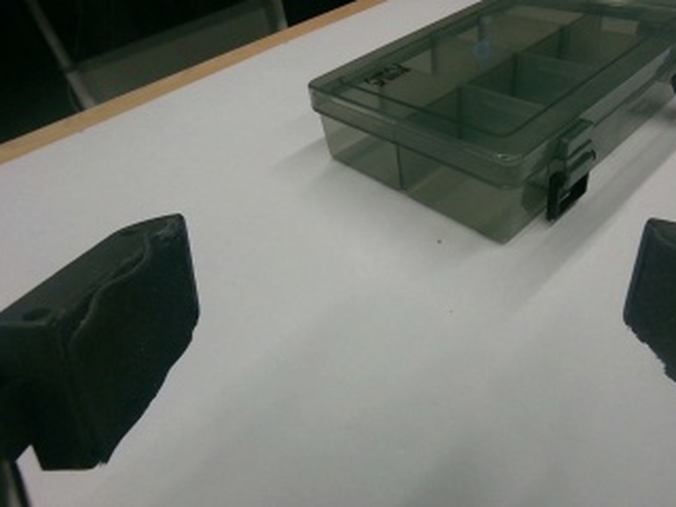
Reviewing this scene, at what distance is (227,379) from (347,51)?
326 mm

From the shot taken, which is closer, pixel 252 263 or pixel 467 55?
pixel 252 263

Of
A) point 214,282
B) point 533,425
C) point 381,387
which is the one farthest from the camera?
point 214,282

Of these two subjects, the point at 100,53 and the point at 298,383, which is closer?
the point at 298,383

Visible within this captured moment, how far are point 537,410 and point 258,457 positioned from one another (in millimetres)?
92

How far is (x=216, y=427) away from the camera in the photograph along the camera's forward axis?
0.530ft

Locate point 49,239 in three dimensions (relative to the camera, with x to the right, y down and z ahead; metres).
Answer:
(-0.159, -0.008, 0.266)

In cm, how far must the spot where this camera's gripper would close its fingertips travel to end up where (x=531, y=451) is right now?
7.1

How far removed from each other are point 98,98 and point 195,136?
146.7cm

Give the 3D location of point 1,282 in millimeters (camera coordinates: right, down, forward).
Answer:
(-170, 15, 245)

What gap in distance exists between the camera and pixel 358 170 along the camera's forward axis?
26.5 cm

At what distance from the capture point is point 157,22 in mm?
1633

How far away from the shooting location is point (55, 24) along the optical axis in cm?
140.4

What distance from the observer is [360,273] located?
0.204 m

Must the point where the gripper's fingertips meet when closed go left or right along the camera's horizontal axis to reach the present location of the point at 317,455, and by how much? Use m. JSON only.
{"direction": "left", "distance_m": 0.026}

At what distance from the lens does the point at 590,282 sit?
0.177 metres

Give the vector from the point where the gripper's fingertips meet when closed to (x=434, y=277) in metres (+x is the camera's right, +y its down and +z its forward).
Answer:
(0.022, 0.004, 0.084)

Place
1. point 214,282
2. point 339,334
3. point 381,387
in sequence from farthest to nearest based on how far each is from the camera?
1. point 214,282
2. point 339,334
3. point 381,387

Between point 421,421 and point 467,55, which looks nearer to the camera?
point 421,421

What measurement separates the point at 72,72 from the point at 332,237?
5.162 ft

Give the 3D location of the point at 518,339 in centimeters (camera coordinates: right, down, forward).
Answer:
(6.7, 3.2, 16.5)

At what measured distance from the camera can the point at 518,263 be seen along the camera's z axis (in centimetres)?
19.1

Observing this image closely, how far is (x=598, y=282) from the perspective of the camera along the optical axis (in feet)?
0.577

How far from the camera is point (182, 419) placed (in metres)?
0.166

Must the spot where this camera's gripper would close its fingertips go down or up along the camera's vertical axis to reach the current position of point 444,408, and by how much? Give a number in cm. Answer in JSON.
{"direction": "down", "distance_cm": 4.6}

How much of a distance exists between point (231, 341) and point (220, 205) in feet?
0.324

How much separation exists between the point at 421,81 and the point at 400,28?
22.0 cm
